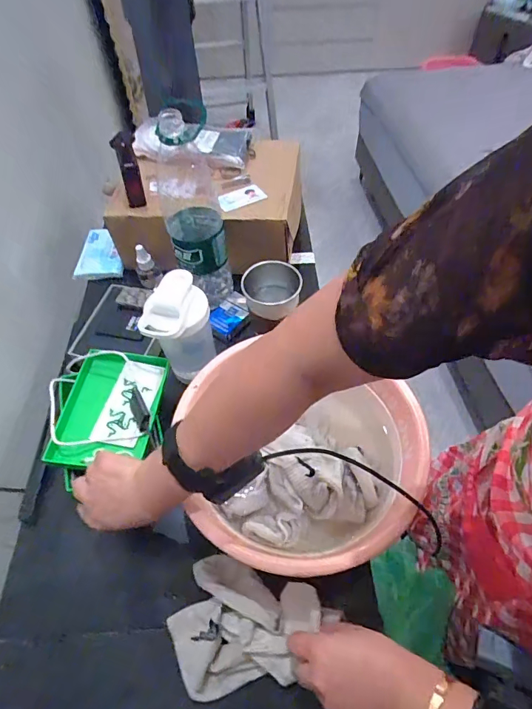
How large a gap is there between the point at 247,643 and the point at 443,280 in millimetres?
406

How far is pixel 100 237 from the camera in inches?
28.01

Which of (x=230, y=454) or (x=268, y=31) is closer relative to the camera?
(x=230, y=454)

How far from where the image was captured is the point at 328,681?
0.356 meters

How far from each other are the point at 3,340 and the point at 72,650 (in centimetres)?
72.6

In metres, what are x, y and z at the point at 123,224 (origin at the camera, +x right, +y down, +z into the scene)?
(-0.214, -0.195, 0.624)

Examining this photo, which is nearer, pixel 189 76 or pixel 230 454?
pixel 230 454

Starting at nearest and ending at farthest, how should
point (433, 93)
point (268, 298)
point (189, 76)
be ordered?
1. point (268, 298)
2. point (189, 76)
3. point (433, 93)

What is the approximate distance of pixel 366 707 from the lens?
1.139 ft

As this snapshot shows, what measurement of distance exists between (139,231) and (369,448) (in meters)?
0.457

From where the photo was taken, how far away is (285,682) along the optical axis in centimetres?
41.6

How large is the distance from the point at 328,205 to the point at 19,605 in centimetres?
127.1

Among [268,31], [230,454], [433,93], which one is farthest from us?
[433,93]

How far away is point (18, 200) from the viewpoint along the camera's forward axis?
0.909m

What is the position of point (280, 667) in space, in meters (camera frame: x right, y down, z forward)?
(0.015, 0.316, 0.419)

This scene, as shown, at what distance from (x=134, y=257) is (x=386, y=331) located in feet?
1.743

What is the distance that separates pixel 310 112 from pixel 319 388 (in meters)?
1.090

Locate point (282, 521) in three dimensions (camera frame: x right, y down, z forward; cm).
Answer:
(1.9, 19.3, 48.0)

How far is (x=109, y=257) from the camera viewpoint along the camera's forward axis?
697 mm

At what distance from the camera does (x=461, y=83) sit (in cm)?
90.5

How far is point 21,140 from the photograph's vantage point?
844mm

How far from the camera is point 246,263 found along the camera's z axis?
2.278ft

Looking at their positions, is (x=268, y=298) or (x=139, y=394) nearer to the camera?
(x=139, y=394)
